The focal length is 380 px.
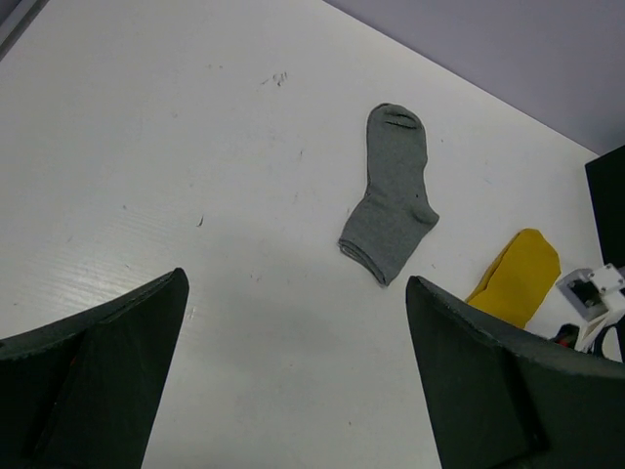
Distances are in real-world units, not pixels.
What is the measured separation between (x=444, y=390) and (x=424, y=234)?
379mm

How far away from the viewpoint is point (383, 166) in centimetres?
47.6

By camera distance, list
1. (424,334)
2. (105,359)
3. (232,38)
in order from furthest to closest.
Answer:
(232,38)
(424,334)
(105,359)

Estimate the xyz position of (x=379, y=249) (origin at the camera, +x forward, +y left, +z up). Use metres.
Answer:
(0.433, -0.077, -0.014)

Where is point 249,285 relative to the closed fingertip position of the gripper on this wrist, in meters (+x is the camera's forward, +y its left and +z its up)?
(0.224, 0.054, -0.030)

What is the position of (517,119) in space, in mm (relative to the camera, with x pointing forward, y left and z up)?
(624, -339, 193)

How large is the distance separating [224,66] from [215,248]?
220 millimetres

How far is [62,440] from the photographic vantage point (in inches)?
3.03

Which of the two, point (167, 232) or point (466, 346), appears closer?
point (466, 346)

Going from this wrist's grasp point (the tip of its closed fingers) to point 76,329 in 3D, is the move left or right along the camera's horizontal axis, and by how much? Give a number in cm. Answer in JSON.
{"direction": "left", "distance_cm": 4.8}

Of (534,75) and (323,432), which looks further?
(534,75)

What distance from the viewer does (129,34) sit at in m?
0.409

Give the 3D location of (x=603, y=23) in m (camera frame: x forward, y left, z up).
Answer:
(0.493, -0.380, 0.277)

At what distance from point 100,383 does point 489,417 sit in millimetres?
88

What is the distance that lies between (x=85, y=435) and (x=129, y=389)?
0.065ft

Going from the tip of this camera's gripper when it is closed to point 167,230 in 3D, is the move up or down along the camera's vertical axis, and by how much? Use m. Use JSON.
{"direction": "up", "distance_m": 0.024}

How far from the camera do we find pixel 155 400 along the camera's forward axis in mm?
121

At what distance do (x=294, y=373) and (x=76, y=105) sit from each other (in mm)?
332

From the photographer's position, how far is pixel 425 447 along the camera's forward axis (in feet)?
1.277

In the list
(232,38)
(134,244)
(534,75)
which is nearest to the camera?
(134,244)

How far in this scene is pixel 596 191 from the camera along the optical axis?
632mm

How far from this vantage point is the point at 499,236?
52.3 cm

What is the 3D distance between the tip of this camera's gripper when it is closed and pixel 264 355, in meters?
0.231

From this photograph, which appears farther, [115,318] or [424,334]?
[424,334]

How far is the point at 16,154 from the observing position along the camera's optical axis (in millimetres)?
332

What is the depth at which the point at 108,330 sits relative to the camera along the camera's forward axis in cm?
9.3

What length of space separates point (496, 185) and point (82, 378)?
0.579 meters
